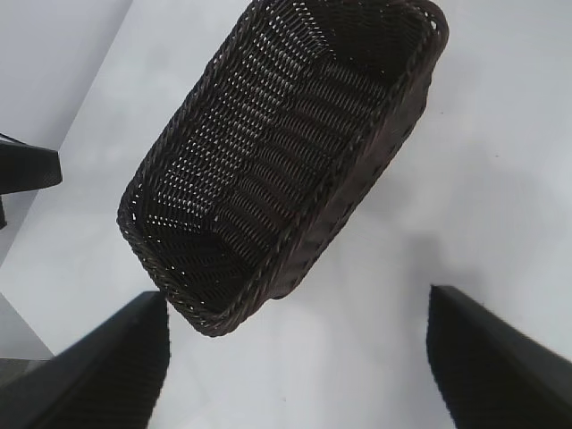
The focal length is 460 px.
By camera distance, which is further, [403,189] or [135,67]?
[135,67]

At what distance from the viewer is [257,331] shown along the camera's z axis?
41.2cm

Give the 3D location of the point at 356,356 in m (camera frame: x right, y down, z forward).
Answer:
(0.052, 0.118, 0.359)

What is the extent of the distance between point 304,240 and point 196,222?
18.4 centimetres

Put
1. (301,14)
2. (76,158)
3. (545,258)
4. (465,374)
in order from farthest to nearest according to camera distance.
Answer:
(76,158), (301,14), (545,258), (465,374)

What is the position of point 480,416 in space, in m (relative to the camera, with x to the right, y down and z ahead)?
(0.039, 0.043, 0.094)

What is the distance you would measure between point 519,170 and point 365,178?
0.115m

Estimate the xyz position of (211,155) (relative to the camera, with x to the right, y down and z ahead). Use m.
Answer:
(-0.074, -0.048, 0.438)

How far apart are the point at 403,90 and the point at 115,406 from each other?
25.1 centimetres

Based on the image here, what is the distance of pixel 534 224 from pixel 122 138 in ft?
1.691

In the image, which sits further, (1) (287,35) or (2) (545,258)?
(1) (287,35)

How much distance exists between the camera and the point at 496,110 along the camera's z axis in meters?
0.378

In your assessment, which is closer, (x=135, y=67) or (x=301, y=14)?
(x=301, y=14)

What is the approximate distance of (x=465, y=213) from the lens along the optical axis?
35.8 cm

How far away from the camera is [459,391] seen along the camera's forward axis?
0.339ft

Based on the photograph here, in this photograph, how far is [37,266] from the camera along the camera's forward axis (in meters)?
0.618

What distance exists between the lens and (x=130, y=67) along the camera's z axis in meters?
0.690

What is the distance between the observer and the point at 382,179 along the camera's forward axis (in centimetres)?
40.4

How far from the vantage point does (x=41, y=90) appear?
692 mm

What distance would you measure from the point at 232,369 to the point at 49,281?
31.9cm

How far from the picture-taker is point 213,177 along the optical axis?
1.477 feet

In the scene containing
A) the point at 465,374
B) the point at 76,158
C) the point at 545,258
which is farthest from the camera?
the point at 76,158

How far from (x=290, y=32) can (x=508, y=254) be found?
267 mm
